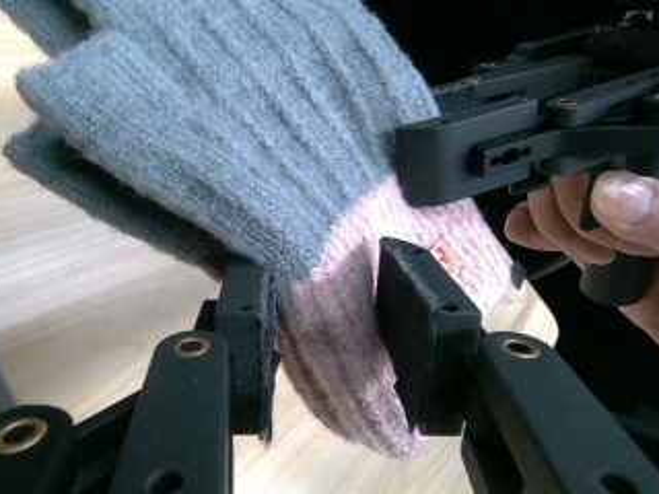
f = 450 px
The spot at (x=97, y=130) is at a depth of 9.4 centimeters.
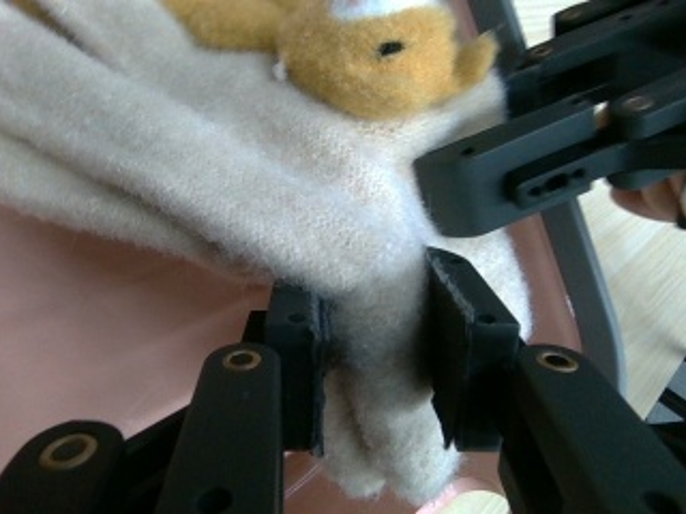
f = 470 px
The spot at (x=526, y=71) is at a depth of 12.8 centimeters.
